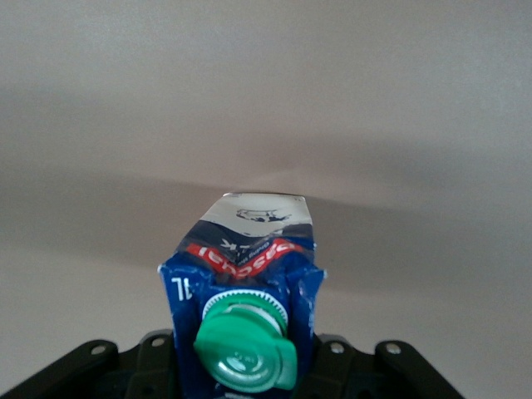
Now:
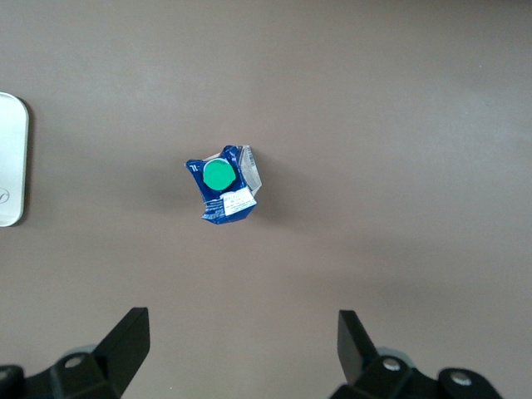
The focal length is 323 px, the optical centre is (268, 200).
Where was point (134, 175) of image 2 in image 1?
[96, 224]
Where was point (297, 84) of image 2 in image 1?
[401, 52]
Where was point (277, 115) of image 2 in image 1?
[356, 116]
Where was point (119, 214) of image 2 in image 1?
[79, 283]
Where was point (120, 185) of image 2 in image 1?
[75, 240]
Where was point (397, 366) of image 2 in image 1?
on the gripper
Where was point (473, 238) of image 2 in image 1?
out of view
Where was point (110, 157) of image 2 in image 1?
[50, 194]
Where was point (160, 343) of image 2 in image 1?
out of view
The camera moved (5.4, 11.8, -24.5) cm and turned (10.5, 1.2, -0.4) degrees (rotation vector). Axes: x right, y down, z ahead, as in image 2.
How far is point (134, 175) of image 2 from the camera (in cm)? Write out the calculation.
Match in image 1: (96, 224)
Lens distortion: small
Corrected for the turn = (96, 224) rotated by (-10.5, -1.2, 0.4) degrees = (81, 284)
Disparity in y = 284 - 175 = 109 px
Pixels from centre = 284 - 200 = 84 px
Depth = (focal length * move down - pixels from centre * move ahead) / disparity = (323 * 11.8 - 84 * (-24.5)) / 109 = (3811.4 - (-2058)) / 109 = 5869.4 / 109 = 53.8 cm
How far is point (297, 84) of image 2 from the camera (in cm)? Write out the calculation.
Match in image 1: (401, 52)
Lens distortion: small
Corrected for the turn = (401, 52) rotated by (-10.5, -1.2, 0.4) degrees = (386, 120)
Disparity in x = 386 - 297 = 89 px
Pixels from centre = 386 - 268 = 118 px
Depth = (focal length * move right - pixels from centre * move ahead) / disparity = (323 * 5.4 - 118 * (-24.5)) / 89 = (1744.2 - (-2891)) / 89 = 4635.2 / 89 = 52.1 cm
